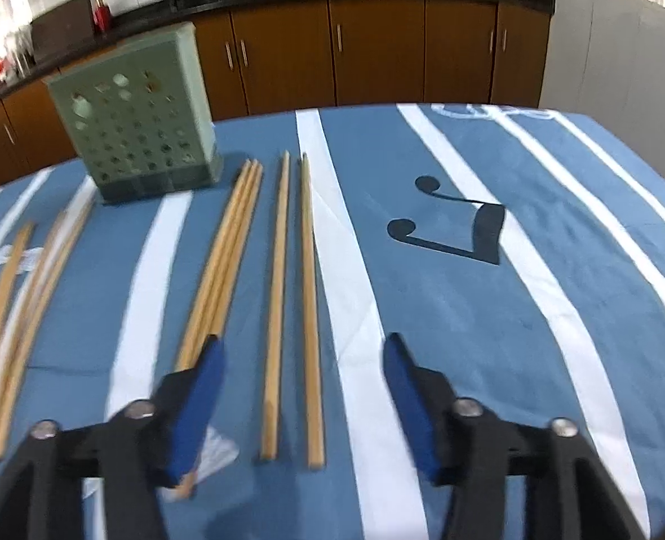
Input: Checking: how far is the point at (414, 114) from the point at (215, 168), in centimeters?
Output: 25.6 cm
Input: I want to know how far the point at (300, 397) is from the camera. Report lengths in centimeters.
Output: 16.4 cm
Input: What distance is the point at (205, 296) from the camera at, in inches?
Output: 8.0 in
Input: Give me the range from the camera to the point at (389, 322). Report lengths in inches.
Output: 7.6 in
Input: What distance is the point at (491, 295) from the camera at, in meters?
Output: 0.202 m
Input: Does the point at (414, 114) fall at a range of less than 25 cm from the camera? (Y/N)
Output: N
